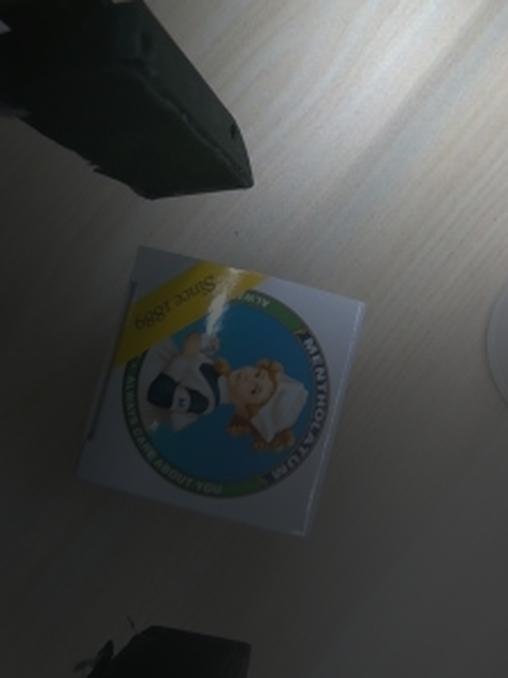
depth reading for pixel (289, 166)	16 cm.
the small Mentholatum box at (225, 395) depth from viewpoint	9 cm.
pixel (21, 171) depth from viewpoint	16 cm.
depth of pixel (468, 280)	16 cm.
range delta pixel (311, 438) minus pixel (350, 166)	-7 cm.
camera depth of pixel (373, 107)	16 cm.
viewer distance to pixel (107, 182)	16 cm.
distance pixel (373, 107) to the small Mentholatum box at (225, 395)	12 cm.
